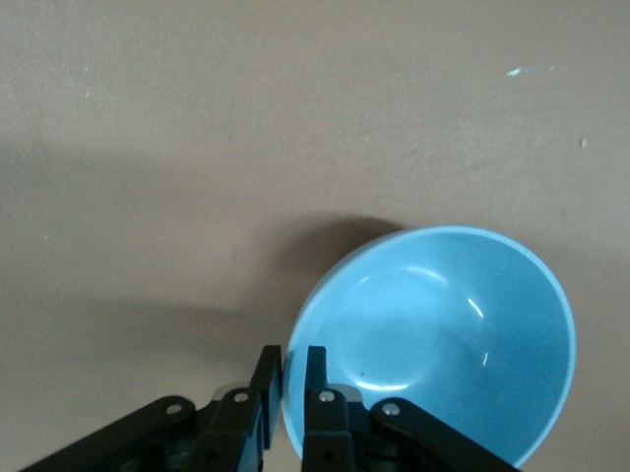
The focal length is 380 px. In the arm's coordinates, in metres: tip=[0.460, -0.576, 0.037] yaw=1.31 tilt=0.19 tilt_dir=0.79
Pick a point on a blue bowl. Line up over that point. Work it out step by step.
Blue bowl: pixel (447, 319)
Where the gripper would land: (294, 384)
Offset right in the picture ≈ 0.082 m
Offset up in the picture ≈ 0.015 m
Picture right, in the arm's axes = (cos(yaw), sin(yaw)) = (cos(1.31), sin(1.31)) = (0.258, 0.966)
Picture up, in the arm's axes = (-sin(yaw), cos(yaw)) = (-0.966, 0.258)
Move = offset right × picture right + offset up × picture up = 0.082 × (0.258, 0.966) + 0.015 × (-0.966, 0.258) = (0.007, 0.083) m
Goal = tip + move = (0.460, -0.576) + (0.007, 0.083) = (0.467, -0.493) m
Length of the move = √(0.007² + 0.083²) = 0.083 m
Already lined up (within 0.02 m)? 0.083 ≥ 0.02, so no
